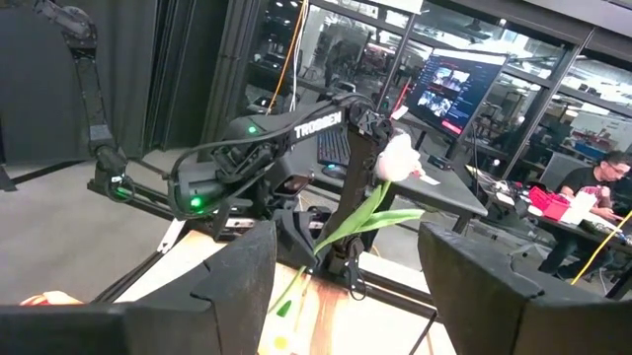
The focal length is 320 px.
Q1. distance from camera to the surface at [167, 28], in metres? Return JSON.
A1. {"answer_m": 2.49}

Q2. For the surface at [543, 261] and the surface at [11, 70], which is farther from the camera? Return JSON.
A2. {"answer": "surface at [543, 261]"}

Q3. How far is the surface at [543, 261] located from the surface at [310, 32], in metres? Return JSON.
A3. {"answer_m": 3.27}

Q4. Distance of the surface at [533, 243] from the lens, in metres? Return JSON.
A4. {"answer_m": 3.32}

